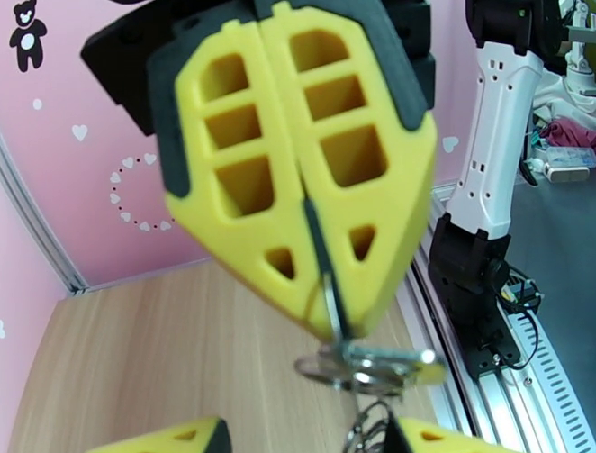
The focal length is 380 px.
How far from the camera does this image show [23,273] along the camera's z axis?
64.1cm

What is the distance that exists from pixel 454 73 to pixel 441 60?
3.4cm

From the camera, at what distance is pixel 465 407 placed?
361 millimetres

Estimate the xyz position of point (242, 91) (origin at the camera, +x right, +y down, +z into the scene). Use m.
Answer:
(-0.012, -0.029, 0.077)

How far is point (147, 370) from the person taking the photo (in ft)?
1.670

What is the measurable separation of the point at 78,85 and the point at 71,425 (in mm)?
581

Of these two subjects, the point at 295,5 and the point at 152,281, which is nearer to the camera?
the point at 295,5

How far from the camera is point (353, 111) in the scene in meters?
0.065

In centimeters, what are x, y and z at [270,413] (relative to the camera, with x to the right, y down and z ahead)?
(-3.4, 22.1, 41.0)

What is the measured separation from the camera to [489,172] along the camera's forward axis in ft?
1.091

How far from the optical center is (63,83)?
0.555 meters

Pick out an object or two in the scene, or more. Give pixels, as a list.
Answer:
- keyring (361,367)

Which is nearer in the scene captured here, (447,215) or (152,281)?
(447,215)

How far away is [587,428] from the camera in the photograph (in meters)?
0.267

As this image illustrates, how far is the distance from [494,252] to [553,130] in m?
0.497

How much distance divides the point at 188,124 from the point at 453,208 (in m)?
0.354

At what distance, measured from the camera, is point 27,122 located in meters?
0.584

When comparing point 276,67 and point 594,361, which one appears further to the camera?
point 594,361
